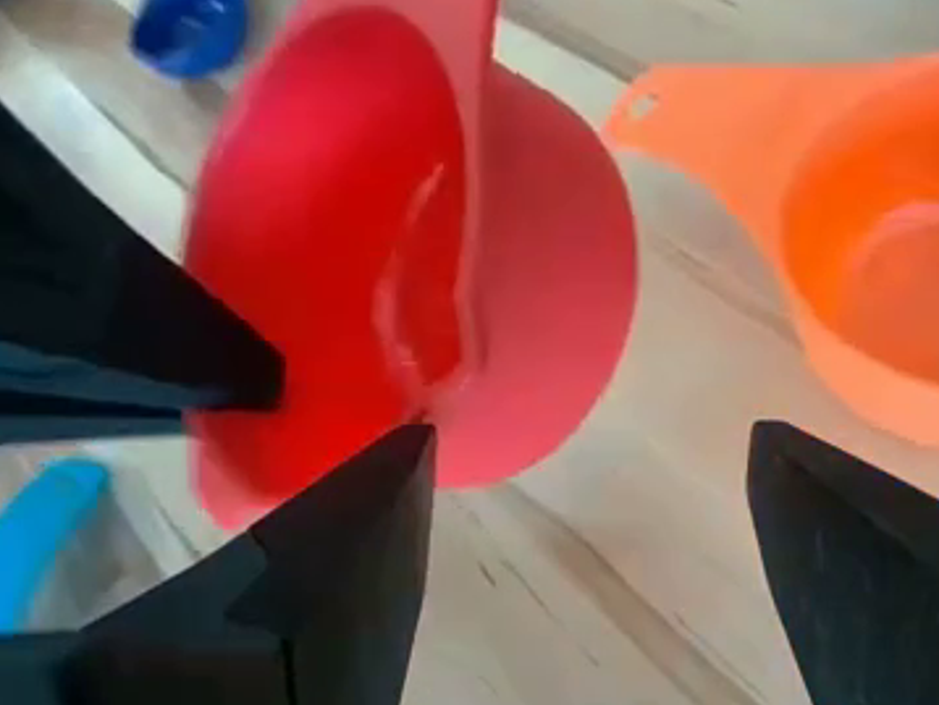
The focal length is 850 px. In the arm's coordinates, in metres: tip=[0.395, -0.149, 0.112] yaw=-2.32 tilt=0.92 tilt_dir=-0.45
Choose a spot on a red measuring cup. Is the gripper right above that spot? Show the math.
Red measuring cup: pixel (415, 218)
Going straight down, the gripper lands at: (747, 620)
Offset right in the image ≈ -0.037 m
Offset up in the image ≈ 0.059 m
Image right, in the arm's axes = (cos(yaw), sin(yaw)) = (cos(-2.32), sin(-2.32)) = (-0.681, -0.732)
Image up, in the arm's axes = (-sin(yaw), cos(yaw)) = (0.732, -0.681)
Move = offset right · image right + offset up · image up = -0.037 · (-0.681, -0.732) + 0.059 · (0.732, -0.681) = (0.068, -0.013) m
New position = tip + move = (0.395, -0.149) + (0.068, -0.013) = (0.463, -0.162) m
Distance to move = √(0.068² + (-0.013)²) = 0.069 m
Lined up (within 0.02 m)? 0.069 ≥ 0.02, so no
